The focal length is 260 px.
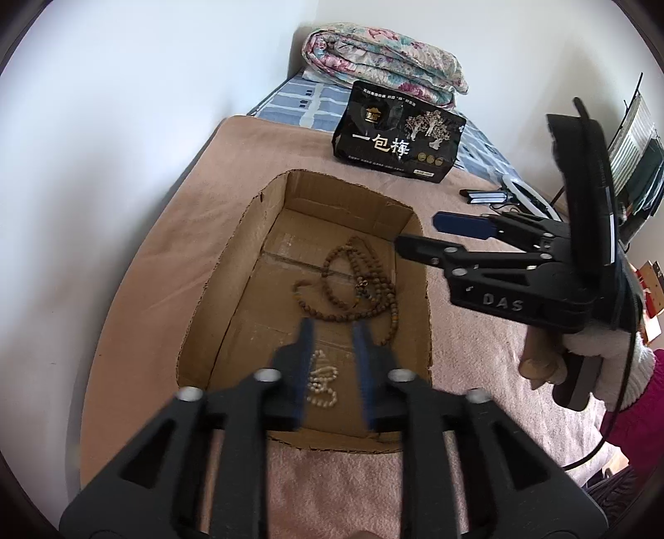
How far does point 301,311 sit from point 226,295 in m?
0.073

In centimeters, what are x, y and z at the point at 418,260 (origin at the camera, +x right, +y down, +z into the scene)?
(5.6, -0.1, 16.3)

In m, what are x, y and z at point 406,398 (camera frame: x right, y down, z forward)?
(0.023, 0.042, 0.069)

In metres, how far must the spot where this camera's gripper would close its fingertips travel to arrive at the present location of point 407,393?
0.065

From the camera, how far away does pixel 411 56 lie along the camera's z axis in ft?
2.416

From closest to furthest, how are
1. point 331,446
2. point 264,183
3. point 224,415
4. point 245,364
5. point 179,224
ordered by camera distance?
1. point 224,415
2. point 331,446
3. point 245,364
4. point 179,224
5. point 264,183

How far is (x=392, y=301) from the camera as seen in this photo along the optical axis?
0.860 ft

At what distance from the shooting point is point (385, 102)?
1.188ft

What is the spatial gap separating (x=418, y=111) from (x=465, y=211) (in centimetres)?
20.9

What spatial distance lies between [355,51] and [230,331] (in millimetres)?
1067

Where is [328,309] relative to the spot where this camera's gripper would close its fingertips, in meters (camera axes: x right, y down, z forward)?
(-0.005, 0.011, 0.116)

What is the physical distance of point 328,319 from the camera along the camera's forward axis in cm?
23.9

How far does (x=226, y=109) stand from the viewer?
1.412 feet

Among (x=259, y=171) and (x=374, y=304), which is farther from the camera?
(x=259, y=171)

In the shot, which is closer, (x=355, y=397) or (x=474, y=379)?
(x=355, y=397)

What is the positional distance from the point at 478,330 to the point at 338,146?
35.9cm

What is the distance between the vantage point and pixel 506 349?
26.5 cm

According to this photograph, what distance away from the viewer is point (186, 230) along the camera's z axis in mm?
266

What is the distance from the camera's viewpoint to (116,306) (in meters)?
0.187

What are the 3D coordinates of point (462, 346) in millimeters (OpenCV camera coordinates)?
(149, 98, 257)

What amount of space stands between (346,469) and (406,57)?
3.870ft

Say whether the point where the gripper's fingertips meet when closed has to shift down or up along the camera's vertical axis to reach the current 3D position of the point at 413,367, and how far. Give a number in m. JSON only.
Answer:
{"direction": "down", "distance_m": 0.051}

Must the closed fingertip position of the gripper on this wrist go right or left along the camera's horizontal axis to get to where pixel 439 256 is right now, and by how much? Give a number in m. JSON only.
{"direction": "right", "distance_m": 0.065}

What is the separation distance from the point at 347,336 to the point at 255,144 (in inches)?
14.60

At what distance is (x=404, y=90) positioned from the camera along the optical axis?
0.885 meters

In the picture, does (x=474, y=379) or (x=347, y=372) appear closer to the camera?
(x=347, y=372)

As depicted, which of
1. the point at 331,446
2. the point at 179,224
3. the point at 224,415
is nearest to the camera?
the point at 224,415
